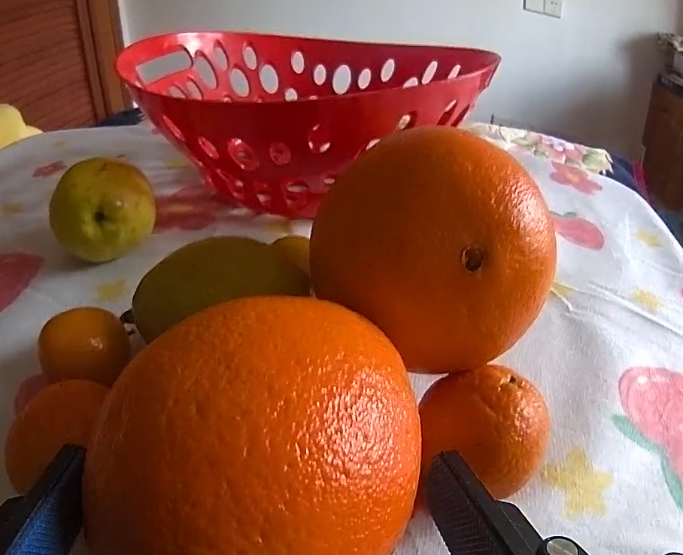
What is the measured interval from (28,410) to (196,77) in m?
0.302

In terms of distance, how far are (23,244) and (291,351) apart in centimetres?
25.9

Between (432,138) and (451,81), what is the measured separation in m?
0.094

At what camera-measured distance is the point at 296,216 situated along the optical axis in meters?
0.280

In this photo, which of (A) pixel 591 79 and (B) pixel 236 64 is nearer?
(B) pixel 236 64

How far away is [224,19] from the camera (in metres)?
1.886

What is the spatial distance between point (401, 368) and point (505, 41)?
81.99 inches

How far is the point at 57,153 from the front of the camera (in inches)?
15.19

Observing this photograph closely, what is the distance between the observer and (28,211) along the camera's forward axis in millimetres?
289

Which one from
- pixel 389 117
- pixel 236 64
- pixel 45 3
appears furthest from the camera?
pixel 45 3

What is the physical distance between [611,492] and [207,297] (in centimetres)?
16.7

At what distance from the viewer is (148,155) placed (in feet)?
1.215

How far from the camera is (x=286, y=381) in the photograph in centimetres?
8.2

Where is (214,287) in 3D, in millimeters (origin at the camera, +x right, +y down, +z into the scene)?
(-42, 3, 148)

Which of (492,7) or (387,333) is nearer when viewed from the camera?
(387,333)

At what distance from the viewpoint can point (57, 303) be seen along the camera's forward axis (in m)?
0.206

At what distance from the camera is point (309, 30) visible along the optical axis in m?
1.880

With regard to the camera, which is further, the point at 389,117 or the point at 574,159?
the point at 574,159

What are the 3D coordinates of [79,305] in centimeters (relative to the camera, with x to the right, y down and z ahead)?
(-13.2, 1.2, 20.7)

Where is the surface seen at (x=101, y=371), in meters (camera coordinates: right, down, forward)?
(-0.088, 0.034, 0.152)

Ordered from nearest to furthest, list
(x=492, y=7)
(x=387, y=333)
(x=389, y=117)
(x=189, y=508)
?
(x=189, y=508) < (x=387, y=333) < (x=389, y=117) < (x=492, y=7)

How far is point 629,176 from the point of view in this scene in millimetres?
1142

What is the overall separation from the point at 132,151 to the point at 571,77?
2020 millimetres
